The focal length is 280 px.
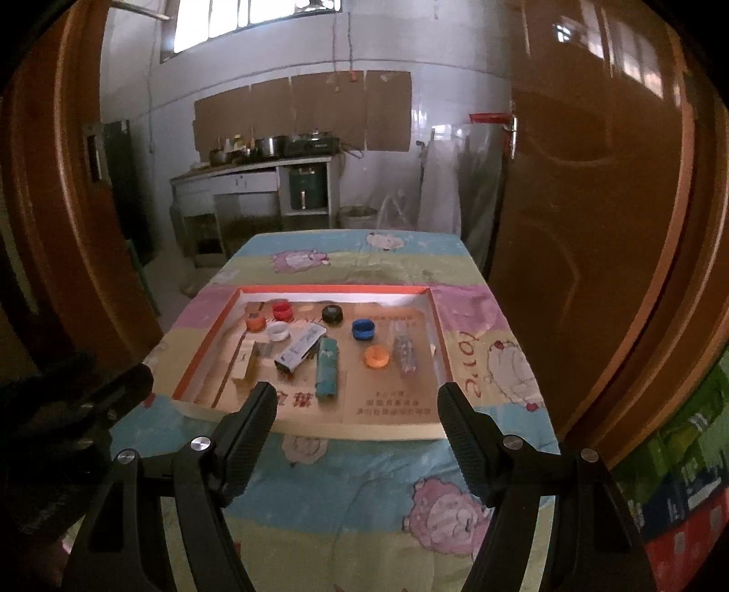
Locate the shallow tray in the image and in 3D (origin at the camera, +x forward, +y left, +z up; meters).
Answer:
[207, 341], at (0.328, 0.198, -0.039)

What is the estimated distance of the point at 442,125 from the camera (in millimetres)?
1693

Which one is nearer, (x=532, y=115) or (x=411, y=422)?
(x=411, y=422)

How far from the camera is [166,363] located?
32.2 centimetres

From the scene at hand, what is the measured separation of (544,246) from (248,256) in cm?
79.5

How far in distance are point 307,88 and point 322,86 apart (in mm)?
115

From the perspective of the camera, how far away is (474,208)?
1.52 m

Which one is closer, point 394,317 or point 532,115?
point 394,317

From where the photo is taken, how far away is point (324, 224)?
1.80 meters

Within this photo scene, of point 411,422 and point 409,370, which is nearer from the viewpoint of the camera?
point 411,422

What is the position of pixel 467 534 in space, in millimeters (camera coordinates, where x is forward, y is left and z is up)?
(166, -90, -186)

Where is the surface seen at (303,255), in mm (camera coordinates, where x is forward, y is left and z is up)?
(580, 118, 119)

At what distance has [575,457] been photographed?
6.2 cm

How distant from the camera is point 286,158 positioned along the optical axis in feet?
4.89

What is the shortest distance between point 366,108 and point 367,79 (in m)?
0.24

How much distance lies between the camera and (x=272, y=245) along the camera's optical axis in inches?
24.98

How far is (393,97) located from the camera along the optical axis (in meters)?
1.60

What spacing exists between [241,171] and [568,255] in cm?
177.5
